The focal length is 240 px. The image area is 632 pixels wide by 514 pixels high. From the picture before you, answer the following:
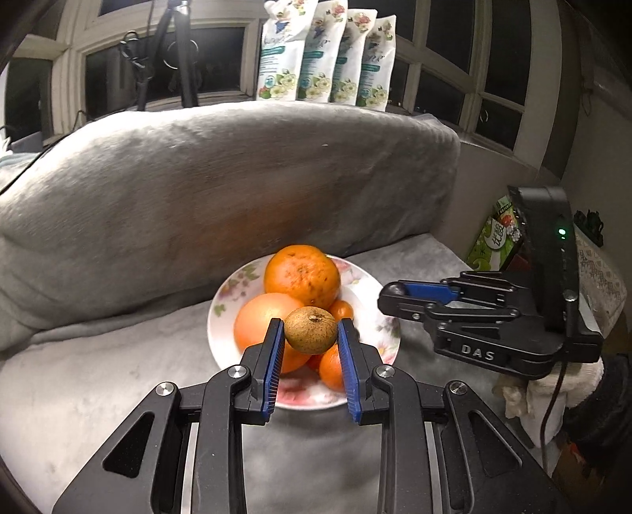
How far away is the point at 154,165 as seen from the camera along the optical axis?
144 mm

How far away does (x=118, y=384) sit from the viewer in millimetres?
156

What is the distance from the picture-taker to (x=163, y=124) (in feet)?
0.461

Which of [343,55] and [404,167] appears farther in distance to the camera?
[343,55]

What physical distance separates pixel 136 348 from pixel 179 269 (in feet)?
0.326

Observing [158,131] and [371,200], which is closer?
[158,131]

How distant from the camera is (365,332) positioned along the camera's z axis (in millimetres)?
228

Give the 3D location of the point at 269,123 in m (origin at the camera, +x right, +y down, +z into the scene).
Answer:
(-0.035, -0.118, 0.179)

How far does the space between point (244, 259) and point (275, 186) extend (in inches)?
3.34

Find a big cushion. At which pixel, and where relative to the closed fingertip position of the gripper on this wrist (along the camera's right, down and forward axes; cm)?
(221, 186), offset (-7.4, -9.8, 5.5)

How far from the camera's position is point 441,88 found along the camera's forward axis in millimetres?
1091

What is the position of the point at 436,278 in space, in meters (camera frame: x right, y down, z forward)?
(0.179, 0.022, 0.315)

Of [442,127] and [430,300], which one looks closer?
[430,300]

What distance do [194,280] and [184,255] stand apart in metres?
0.037

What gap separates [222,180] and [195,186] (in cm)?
2.3

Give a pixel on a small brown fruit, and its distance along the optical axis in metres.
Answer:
(311, 330), 0.109 metres

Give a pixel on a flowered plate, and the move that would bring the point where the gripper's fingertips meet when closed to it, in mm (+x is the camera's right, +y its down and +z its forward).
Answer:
[371, 289], offset (66, -7, 126)

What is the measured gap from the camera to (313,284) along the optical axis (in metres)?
0.216

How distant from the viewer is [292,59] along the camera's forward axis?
276 millimetres

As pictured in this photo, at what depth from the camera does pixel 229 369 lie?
7.8cm
